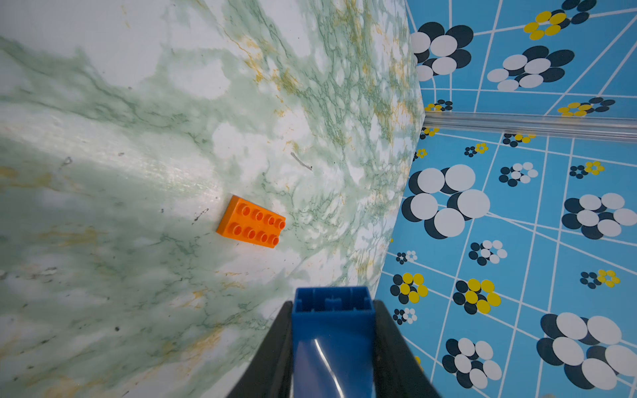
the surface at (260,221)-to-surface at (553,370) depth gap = 11 inches.
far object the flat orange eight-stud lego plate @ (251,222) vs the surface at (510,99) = The surface at (510,99).
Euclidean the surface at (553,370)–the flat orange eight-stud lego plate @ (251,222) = 28 inches.
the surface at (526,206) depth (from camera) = 23 inches.
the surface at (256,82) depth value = 7 inches.
